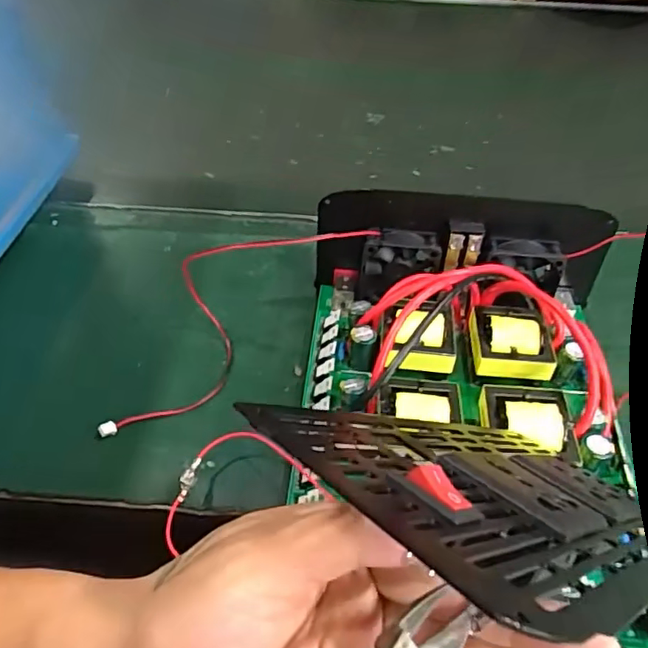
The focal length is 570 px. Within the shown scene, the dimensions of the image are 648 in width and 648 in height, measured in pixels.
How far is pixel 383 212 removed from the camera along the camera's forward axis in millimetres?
373

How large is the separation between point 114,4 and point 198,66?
0.20 m

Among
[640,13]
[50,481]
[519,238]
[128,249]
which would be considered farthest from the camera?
[640,13]

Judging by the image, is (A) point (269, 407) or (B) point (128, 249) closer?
(A) point (269, 407)

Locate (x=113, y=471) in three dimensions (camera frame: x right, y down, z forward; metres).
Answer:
(-0.115, 0.080, 0.312)

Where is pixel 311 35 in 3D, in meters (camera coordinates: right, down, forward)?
(-0.027, -0.603, 1.196)

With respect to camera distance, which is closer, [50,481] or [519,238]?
[50,481]

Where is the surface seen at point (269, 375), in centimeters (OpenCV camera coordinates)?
(-3.5, 3.3, 36.9)

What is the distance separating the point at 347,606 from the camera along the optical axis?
18.4 centimetres

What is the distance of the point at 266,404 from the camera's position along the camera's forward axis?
35.4 centimetres

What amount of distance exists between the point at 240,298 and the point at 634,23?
1.08 metres

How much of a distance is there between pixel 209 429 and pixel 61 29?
1123 mm

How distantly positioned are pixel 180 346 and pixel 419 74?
1075 mm

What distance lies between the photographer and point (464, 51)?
3.855ft

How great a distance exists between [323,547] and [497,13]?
1.22 meters

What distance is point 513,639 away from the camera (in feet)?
0.54

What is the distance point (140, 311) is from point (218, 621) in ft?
0.96

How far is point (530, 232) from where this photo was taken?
371 millimetres

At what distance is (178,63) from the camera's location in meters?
1.18

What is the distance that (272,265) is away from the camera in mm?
446

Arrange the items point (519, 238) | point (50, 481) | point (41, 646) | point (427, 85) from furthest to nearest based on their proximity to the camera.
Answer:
point (427, 85)
point (519, 238)
point (50, 481)
point (41, 646)

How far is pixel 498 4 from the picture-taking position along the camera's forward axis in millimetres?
1108

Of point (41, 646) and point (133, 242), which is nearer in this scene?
point (41, 646)
